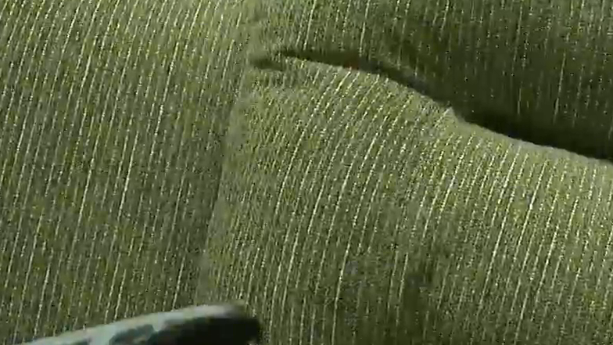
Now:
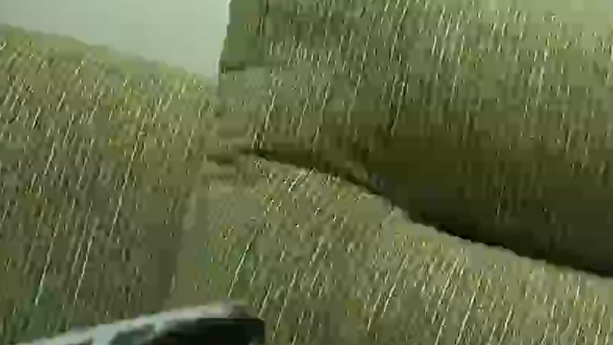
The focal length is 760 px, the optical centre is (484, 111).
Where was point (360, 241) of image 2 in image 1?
[413, 142]
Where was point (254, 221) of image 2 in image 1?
[300, 125]
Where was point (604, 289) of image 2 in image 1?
out of view
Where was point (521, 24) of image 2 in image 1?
out of view
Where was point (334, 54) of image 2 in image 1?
out of view
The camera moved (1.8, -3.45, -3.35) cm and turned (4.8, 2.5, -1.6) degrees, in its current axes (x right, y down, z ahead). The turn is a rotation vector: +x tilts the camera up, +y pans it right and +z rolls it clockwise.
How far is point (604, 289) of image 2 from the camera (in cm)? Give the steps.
In image 1: out of view, so can't triangulate
Depth by eye ≈ 61.4 cm
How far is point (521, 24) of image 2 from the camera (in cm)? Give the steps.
In image 1: out of view, so can't triangulate
Depth by eye ≈ 63.5 cm
